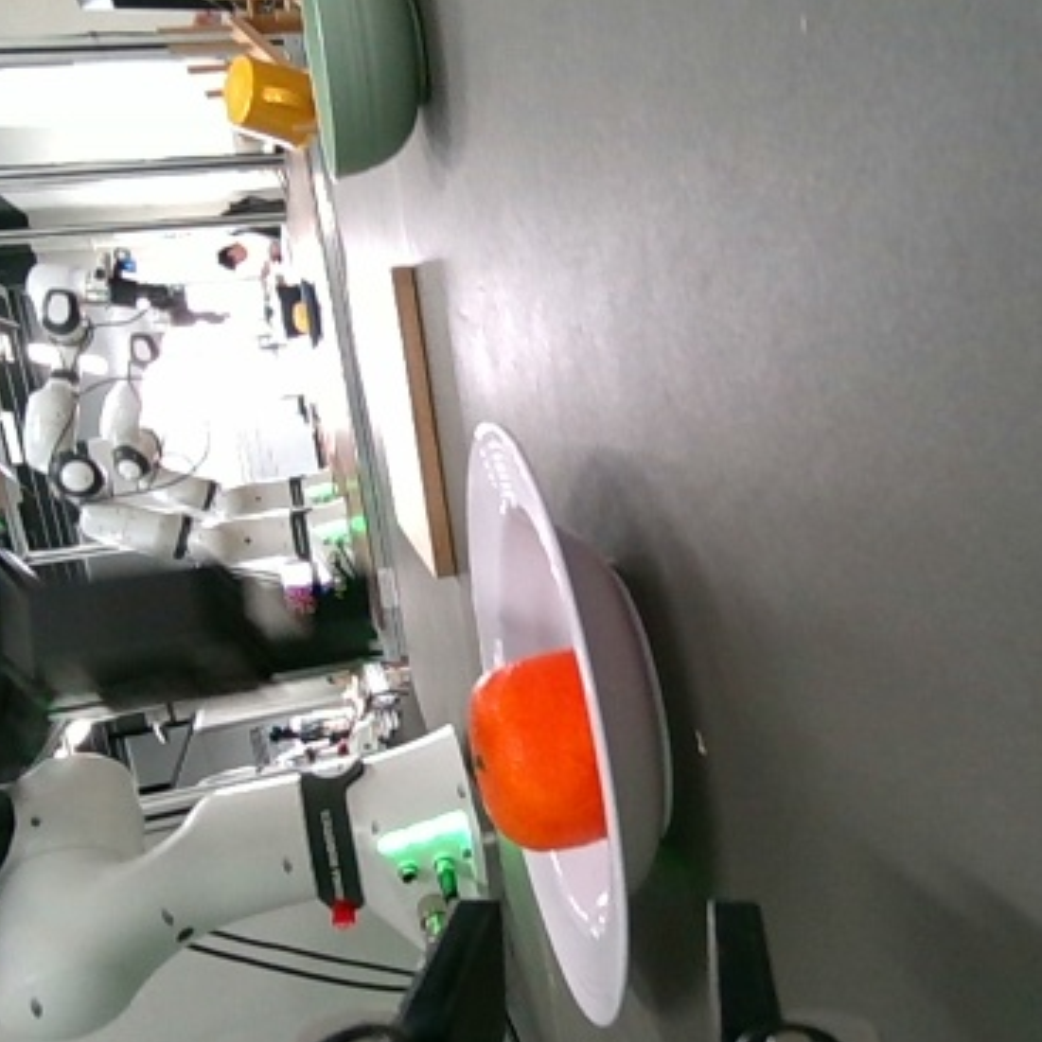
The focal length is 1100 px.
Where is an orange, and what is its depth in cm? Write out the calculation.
Location: (532, 722)
Edge pixels: (517, 661), (550, 846)
Span in pixels = √((550 − 517)² + (846 − 661)²) = 188 px
Actual span ≈ 6.3 cm
Distance from the camera = focal length × actual span / span in pixels = 1100 × 6.3 / 188 = 36.9 cm
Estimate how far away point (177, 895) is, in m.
0.89
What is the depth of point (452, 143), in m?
0.57
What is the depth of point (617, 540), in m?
0.39
